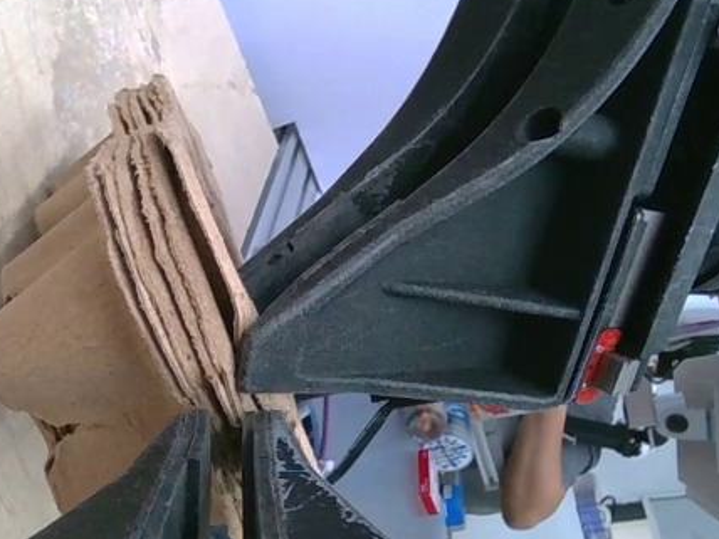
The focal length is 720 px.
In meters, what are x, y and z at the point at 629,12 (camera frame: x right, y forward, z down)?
(0.053, 0.156, -0.052)

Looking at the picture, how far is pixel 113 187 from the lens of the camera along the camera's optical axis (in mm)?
146

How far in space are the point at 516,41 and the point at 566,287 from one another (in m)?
0.060

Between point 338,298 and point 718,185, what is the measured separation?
0.089 meters

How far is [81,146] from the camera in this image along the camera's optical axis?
33.1cm

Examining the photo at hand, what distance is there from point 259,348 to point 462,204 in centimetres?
5.2

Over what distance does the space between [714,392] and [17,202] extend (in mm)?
788

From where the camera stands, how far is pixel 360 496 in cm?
61.1

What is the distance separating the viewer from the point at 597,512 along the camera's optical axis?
3.183 meters

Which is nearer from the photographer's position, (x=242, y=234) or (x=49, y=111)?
(x=49, y=111)

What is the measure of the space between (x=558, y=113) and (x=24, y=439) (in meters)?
0.206

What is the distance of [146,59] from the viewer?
1.400 ft

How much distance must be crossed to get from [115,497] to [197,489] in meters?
0.018

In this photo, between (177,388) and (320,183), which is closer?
(177,388)

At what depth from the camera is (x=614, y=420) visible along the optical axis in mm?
1485

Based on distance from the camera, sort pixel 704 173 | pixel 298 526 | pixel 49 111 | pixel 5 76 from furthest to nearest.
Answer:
pixel 49 111 > pixel 5 76 > pixel 704 173 > pixel 298 526

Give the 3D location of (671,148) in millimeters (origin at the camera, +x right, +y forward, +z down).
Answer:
(70, 176, -27)

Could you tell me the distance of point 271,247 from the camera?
0.542 ft

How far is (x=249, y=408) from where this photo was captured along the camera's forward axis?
0.486 ft

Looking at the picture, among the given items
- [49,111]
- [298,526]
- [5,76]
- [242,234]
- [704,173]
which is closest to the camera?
[298,526]

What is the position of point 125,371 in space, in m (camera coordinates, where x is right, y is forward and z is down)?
(-0.054, 0.160, 0.024)

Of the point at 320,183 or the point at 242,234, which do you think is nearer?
the point at 242,234

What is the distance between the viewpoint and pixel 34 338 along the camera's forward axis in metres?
0.165
